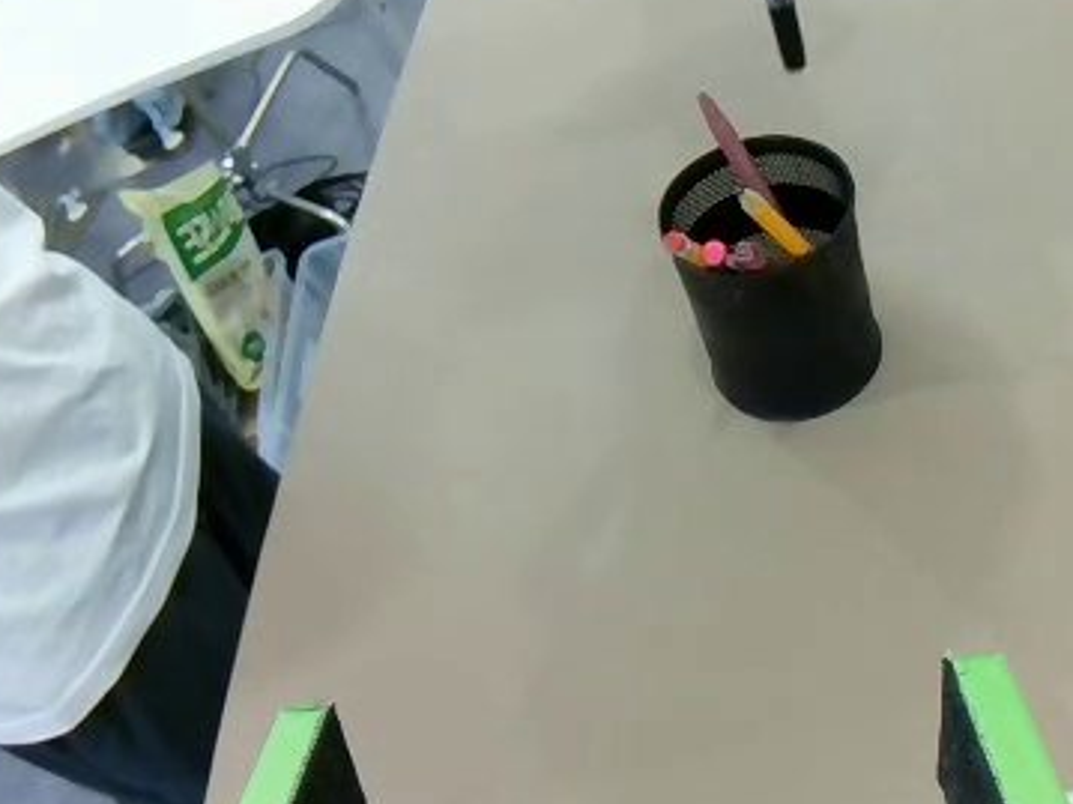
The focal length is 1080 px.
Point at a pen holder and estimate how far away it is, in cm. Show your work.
Position in the image: (793, 342)
Endpoints: (694, 310), (860, 248)
Apparent span = sqrt((860 - 694)^2 + (310 - 248)^2) = 177 px
Actual span: about 7.3 cm
Depth = focal length * actual span / apparent span = 1080 * 7.3 / 177 = 44.5 cm
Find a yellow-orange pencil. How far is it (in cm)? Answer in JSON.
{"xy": [754, 204], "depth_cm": 41.9}
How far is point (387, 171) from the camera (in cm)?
69.9
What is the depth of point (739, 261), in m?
0.415
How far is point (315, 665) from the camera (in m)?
0.487
